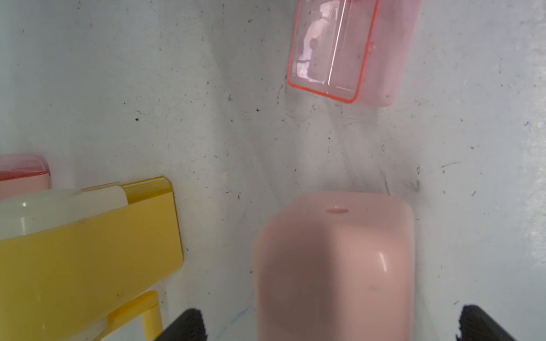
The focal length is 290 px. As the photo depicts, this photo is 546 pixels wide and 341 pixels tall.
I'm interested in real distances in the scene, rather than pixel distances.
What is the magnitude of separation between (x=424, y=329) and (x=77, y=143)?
0.26 metres

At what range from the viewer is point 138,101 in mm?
206

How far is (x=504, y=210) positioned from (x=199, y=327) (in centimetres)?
14.1

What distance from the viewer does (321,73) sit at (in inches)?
6.06

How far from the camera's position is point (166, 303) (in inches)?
8.80

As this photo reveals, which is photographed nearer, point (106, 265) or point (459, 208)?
point (459, 208)

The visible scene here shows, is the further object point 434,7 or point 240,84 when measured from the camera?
point 240,84

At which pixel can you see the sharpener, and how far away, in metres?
(333,275), 0.086 metres

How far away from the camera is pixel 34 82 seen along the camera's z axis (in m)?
0.24

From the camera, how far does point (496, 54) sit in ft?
0.39

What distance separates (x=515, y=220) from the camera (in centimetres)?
12.7

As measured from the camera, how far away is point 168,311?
0.736 ft

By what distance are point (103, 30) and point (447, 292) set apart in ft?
0.85

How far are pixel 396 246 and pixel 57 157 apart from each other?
25.5 centimetres

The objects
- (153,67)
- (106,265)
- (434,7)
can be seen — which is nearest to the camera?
(434,7)

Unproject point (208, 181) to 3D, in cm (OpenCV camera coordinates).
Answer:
(-3.9, 0.6, 19.4)

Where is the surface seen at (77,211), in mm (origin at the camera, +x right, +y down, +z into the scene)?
(-92, 18, 157)

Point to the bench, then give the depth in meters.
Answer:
(114, 50), 0.208 meters

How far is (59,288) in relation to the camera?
151mm

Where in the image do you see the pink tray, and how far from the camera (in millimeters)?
(344, 41), 147 millimeters
